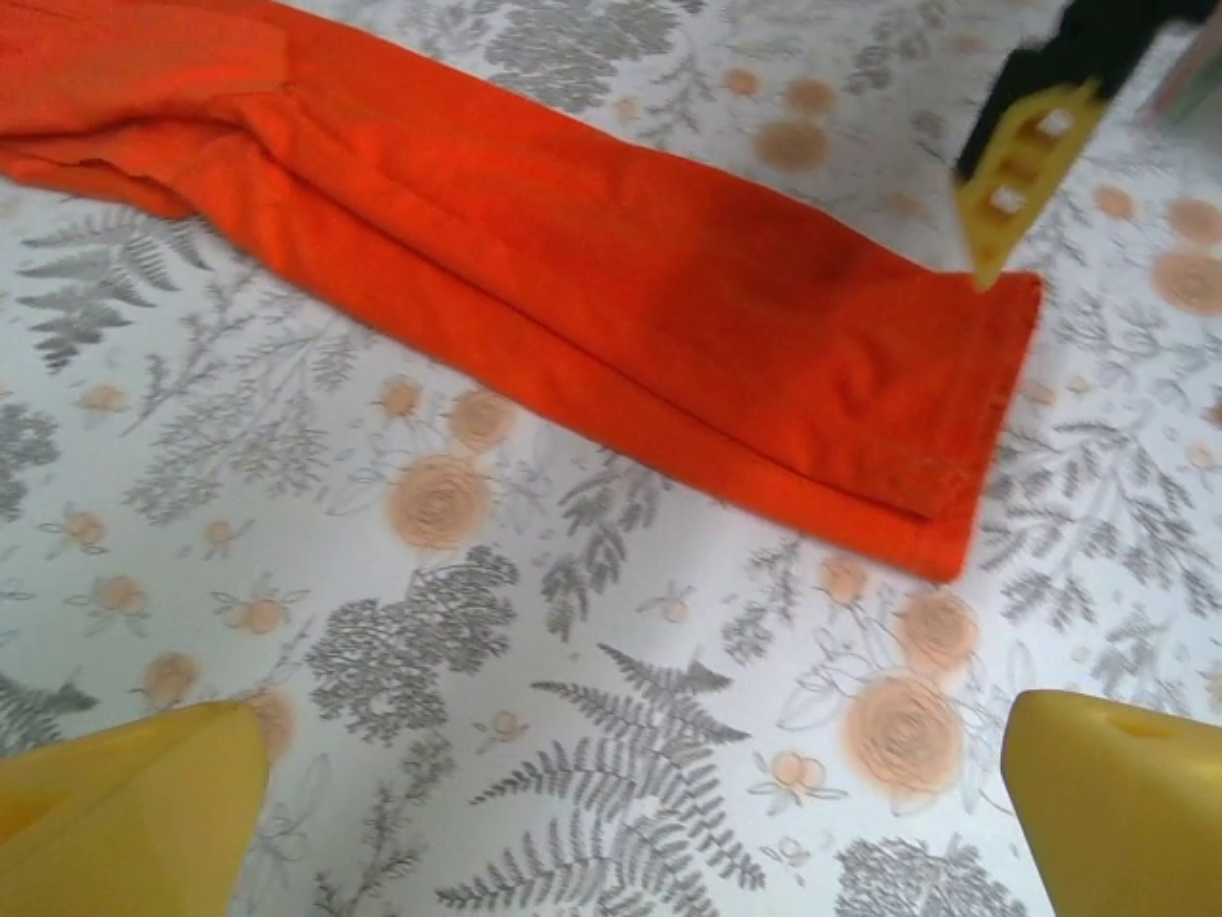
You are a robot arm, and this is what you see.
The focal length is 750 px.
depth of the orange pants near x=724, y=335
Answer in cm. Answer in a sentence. The scene depth at the orange pants near x=724, y=335 is 31.9 cm.
